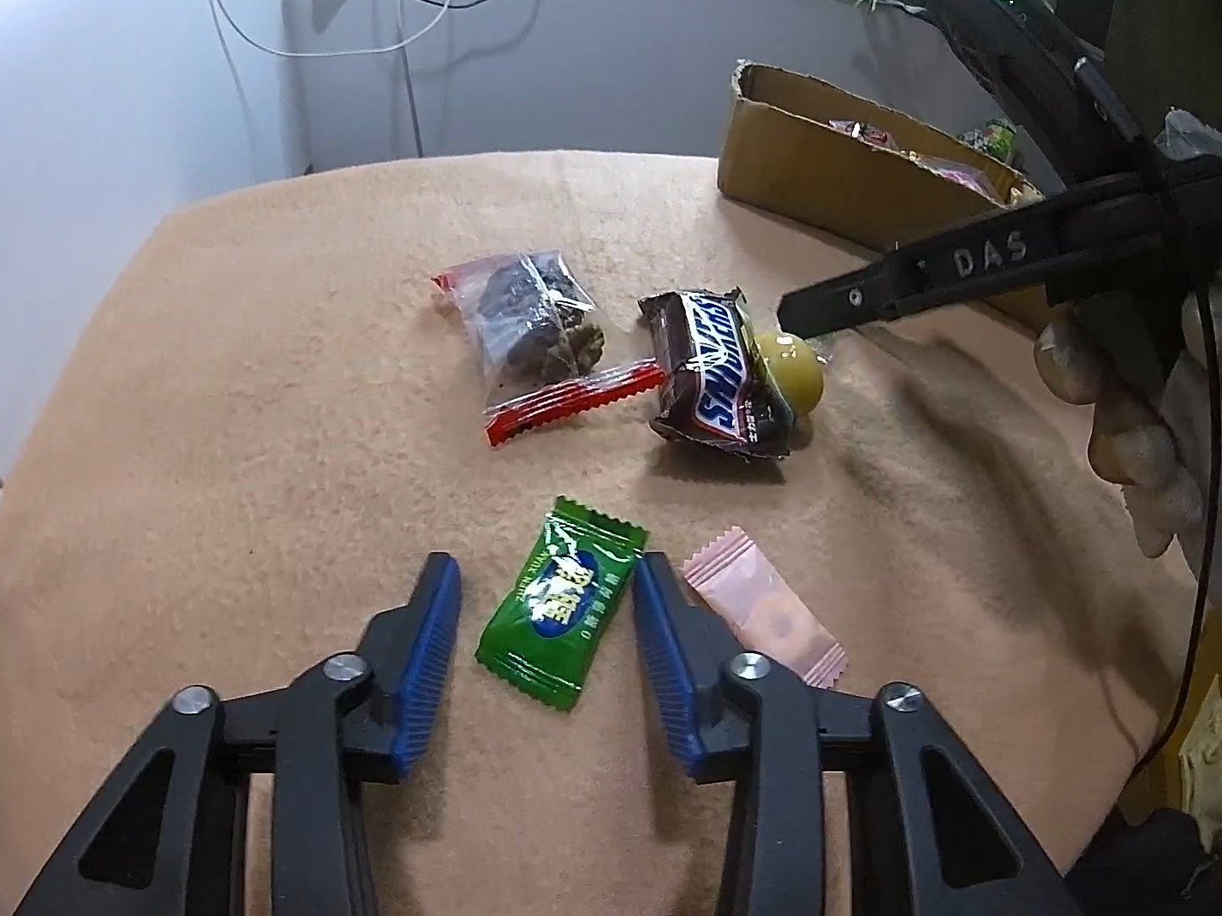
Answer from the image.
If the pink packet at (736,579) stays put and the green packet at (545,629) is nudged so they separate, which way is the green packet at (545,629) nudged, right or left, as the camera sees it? Left
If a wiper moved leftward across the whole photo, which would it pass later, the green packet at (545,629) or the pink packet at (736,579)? The green packet
